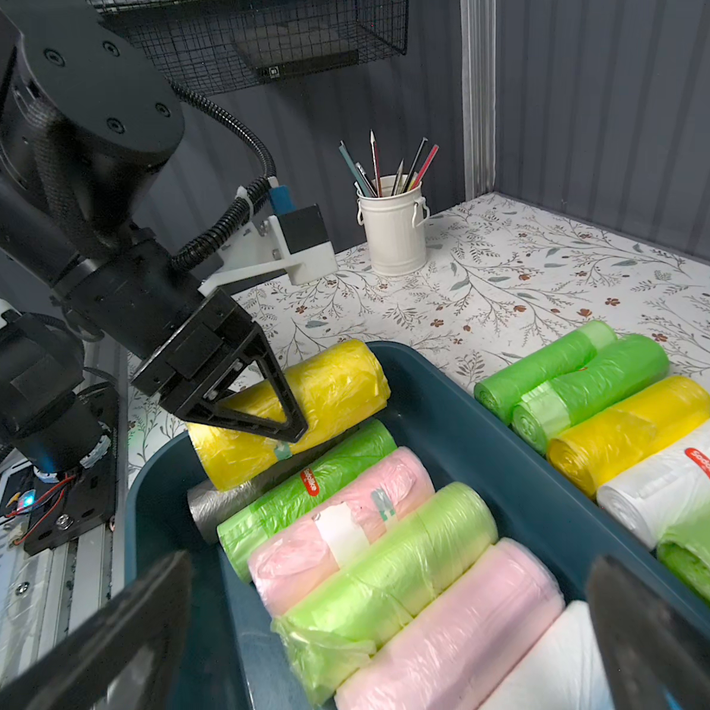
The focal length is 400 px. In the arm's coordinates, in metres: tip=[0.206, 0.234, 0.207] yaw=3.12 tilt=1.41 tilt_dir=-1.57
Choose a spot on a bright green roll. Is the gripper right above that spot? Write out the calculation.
Bright green roll: at (292, 499)
Where the gripper would land: below the picture
Error right in the picture ≈ -0.095 m
Error up in the picture ≈ 0.131 m
Picture right, in the arm's axes = (cos(yaw), sin(yaw)) = (cos(3.12), sin(3.12)) = (-1.000, 0.022)
Picture up, in the arm's axes = (-sin(yaw), cos(yaw)) = (-0.022, -1.000)
Move = error right × picture right + error up × picture up = -0.095 × (-1.000, 0.022) + 0.131 × (-0.022, -1.000) = (0.092, -0.133) m
New position = tip + move = (0.206, 0.234) + (0.092, -0.133) = (0.298, 0.101) m
Length of the move = √(0.092² + (-0.133)²) = 0.162 m
Lined up (within 0.02 m)? 0.162 ≥ 0.02, so no
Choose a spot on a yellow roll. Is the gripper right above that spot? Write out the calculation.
Yellow roll: at (340, 388)
Where the gripper would land: below the picture
Error right in the picture ≈ -0.050 m
Error up in the picture ≈ 0.165 m
Picture right, in the arm's axes = (cos(yaw), sin(yaw)) = (cos(3.12), sin(3.12)) = (-1.000, 0.022)
Picture up, in the arm's axes = (-sin(yaw), cos(yaw)) = (-0.022, -1.000)
Move = error right × picture right + error up × picture up = -0.050 × (-1.000, 0.022) + 0.165 × (-0.022, -1.000) = (0.046, -0.166) m
New position = tip + move = (0.206, 0.234) + (0.046, -0.166) = (0.252, 0.068) m
Length of the move = √(0.046² + (-0.166)²) = 0.172 m
Lined up (within 0.02 m)? 0.172 ≥ 0.02, so no
